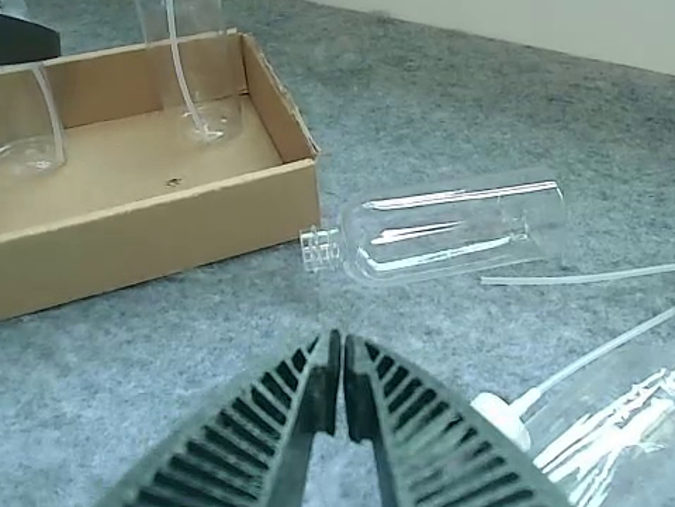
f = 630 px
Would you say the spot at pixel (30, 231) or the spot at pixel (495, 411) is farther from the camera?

The spot at pixel (30, 231).

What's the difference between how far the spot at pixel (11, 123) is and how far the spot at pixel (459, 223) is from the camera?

5.6 cm farther.

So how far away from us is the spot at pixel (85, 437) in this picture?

It's about 23.2 cm away.

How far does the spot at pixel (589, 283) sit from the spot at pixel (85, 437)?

Best guess: 20.7 cm.

